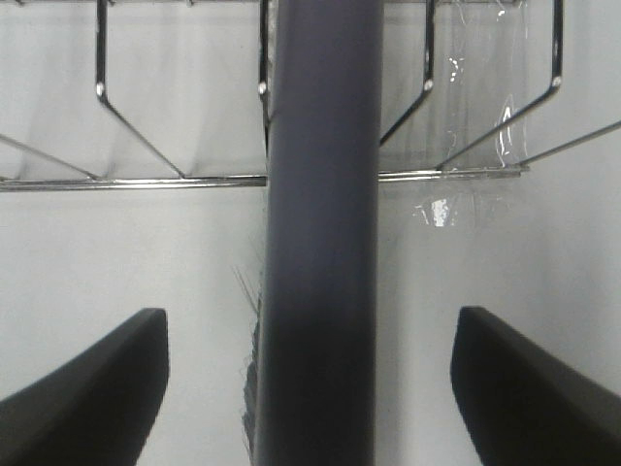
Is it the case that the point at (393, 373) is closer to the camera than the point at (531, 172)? Yes.
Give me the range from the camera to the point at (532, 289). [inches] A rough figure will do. Roughly 8 inches.
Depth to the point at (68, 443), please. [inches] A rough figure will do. Roughly 3 inches.
